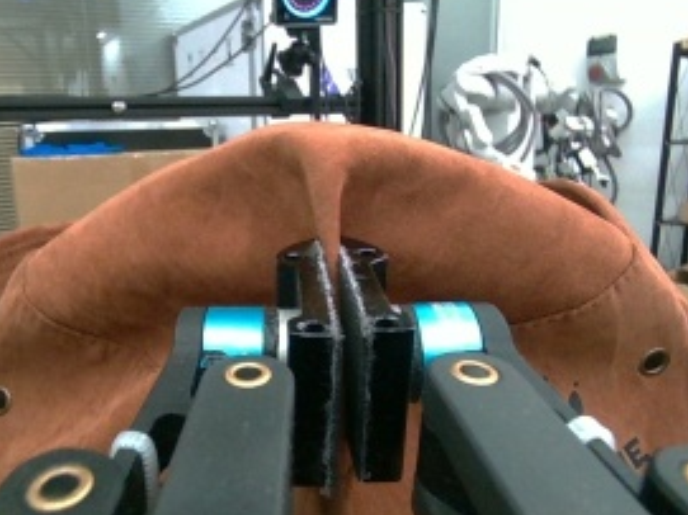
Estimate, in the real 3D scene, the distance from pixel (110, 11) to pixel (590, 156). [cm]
about 230 cm
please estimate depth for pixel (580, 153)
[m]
about 2.85 m
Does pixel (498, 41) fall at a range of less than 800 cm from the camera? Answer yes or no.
yes
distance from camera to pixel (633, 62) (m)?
about 3.10 m
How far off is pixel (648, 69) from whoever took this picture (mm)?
about 3053 mm
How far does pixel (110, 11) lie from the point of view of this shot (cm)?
about 216 cm
